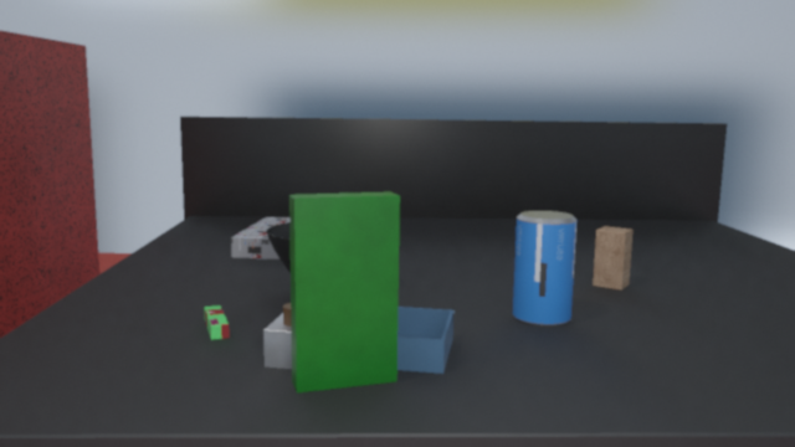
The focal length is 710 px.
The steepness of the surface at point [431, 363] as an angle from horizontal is 90°.
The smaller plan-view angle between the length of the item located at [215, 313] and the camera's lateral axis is 69°.
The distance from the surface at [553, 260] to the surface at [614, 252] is 210 mm.
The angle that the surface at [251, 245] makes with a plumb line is 1°.
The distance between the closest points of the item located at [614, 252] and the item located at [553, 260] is 149 mm.
